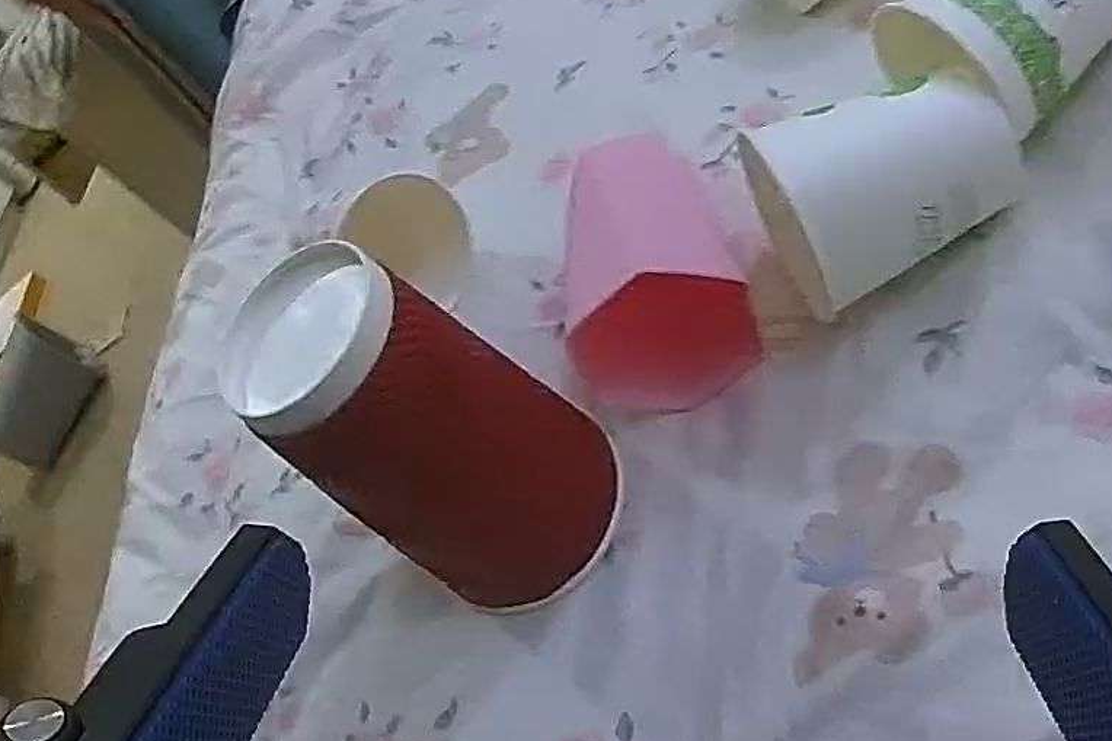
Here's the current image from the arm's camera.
In terms of width, is the red ribbed paper cup larger than 11 cm?
=> nope
If we moved the red ribbed paper cup instead of the camera, which way sideways would it need to go to be horizontally centred in the photo?
=> right
